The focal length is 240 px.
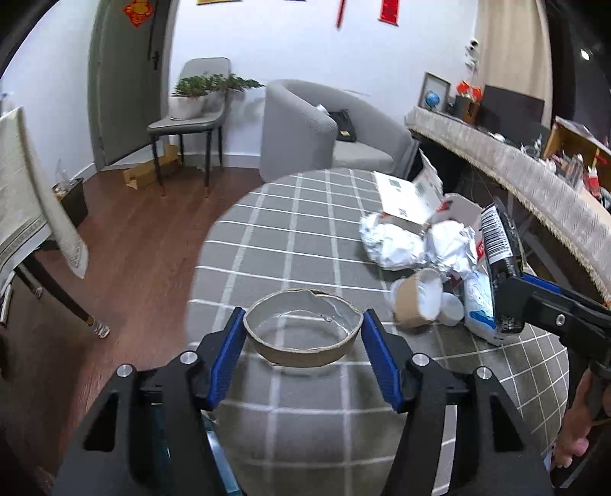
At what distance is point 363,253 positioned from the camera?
22.0 centimetres

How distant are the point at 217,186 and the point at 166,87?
0.90 metres

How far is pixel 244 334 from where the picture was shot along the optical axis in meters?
0.11

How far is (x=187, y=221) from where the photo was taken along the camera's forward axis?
41.47 inches

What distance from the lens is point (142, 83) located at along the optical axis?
1.47 meters

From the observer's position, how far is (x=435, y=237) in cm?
19.0

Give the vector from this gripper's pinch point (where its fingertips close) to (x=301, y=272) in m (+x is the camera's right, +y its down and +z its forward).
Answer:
(-0.001, -0.018, 0.057)

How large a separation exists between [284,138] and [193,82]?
2.112ft

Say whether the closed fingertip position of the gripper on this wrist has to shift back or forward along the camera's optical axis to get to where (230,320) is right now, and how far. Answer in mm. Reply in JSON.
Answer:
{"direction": "back", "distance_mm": 25}

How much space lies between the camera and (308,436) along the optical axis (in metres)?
0.10

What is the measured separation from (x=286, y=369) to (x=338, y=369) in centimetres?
3.2

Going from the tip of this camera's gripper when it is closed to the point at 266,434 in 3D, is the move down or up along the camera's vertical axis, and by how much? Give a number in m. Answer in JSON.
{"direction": "down", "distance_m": 0.060}

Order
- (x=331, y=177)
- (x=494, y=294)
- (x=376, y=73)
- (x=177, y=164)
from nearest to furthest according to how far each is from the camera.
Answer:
(x=494, y=294) → (x=331, y=177) → (x=376, y=73) → (x=177, y=164)

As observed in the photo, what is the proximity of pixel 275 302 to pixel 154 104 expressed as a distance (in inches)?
111.26

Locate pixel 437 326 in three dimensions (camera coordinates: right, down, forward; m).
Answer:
(0.110, 0.061, 0.163)

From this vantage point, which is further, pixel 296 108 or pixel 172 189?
pixel 172 189

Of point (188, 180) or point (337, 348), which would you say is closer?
point (337, 348)

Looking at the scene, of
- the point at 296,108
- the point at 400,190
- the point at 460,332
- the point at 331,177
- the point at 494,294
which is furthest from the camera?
the point at 296,108

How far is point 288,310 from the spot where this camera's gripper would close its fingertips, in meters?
0.02

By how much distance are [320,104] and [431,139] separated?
2.469 ft

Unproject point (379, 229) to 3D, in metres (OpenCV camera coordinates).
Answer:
(0.064, -0.020, 0.193)

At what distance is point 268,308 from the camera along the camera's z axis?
0.14 meters

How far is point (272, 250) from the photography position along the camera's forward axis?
20.3 cm

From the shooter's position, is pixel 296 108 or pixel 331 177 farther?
pixel 296 108

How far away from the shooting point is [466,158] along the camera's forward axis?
912mm

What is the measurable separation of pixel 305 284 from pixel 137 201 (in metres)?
1.44

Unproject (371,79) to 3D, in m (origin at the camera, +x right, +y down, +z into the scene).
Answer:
(0.459, -1.169, 1.214)
